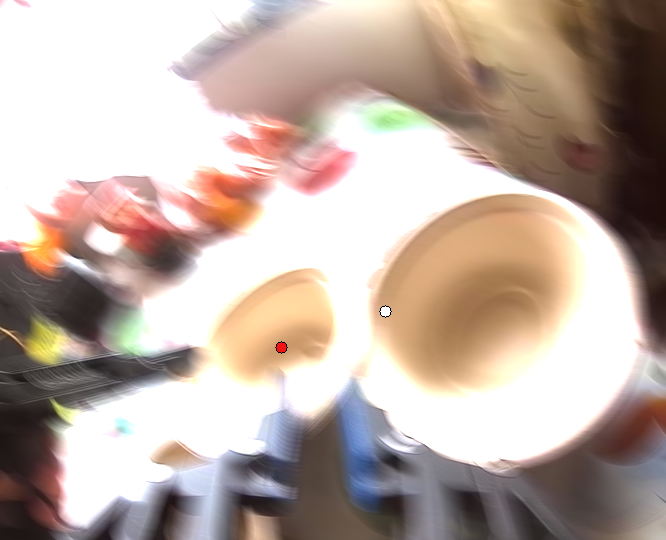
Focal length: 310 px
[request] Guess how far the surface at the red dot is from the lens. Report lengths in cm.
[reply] 20.1 cm from the camera.
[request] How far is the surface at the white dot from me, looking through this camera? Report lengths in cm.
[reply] Its depth is about 15.3 cm.
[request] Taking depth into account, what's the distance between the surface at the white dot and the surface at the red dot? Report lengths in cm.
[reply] The distance is about 8.4 cm.
